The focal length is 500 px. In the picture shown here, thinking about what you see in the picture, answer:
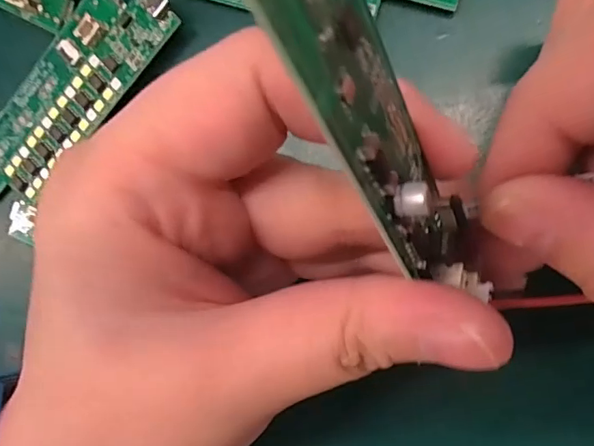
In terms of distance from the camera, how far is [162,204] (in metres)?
0.088

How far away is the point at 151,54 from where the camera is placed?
0.580 ft

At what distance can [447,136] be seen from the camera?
0.086 meters

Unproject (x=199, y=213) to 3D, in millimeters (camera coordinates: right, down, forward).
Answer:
(-16, -1, 90)

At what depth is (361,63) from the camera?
0.217 feet

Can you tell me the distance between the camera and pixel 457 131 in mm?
87

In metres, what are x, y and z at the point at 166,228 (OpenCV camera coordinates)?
(-0.022, 0.001, 0.089)

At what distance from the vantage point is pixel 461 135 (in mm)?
87

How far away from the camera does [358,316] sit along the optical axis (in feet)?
0.267

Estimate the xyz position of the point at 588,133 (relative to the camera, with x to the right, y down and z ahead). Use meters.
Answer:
(0.044, -0.013, 0.074)

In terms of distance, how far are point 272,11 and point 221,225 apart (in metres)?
0.051

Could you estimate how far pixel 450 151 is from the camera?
86mm

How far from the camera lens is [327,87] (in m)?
0.058
